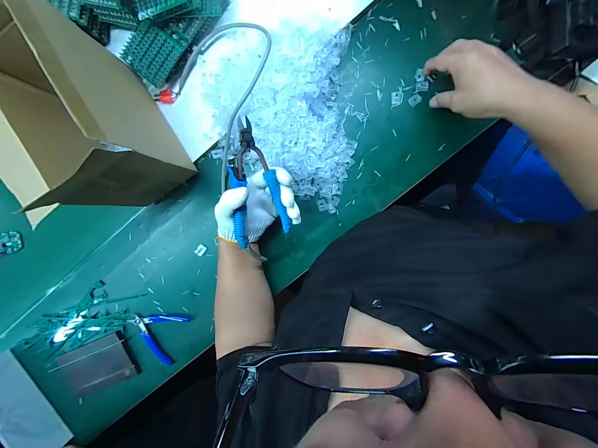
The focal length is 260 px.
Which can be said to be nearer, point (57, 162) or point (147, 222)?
point (57, 162)

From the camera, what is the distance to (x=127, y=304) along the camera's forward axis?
1.684 feet

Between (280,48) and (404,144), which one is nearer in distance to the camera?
(280,48)

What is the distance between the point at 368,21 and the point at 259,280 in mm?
503

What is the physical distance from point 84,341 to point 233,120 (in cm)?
52.7

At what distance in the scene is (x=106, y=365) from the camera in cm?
51.5

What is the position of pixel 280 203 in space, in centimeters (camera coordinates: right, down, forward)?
(-2.8, -3.2, 39.8)

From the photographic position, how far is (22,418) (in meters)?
0.477

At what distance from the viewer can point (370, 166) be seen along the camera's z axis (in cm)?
47.6

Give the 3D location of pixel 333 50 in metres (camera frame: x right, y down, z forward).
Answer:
(0.059, -0.299, 0.440)

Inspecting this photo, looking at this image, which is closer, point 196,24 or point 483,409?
point 483,409

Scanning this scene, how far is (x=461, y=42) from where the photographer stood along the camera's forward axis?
0.373 m

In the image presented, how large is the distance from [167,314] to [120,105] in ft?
1.241

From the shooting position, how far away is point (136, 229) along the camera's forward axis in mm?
501

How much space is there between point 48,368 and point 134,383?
0.179 m

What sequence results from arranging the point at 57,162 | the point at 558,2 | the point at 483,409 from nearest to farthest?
the point at 483,409 → the point at 57,162 → the point at 558,2

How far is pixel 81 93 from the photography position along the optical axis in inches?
11.16

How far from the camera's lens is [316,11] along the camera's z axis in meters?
0.439

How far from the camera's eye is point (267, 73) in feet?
1.335

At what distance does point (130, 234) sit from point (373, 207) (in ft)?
1.566

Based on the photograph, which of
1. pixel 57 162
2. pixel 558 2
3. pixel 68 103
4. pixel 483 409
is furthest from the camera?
pixel 558 2

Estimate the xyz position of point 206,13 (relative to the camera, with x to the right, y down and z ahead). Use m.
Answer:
(-0.154, -0.353, 0.427)

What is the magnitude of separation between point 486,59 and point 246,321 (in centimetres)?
52.4
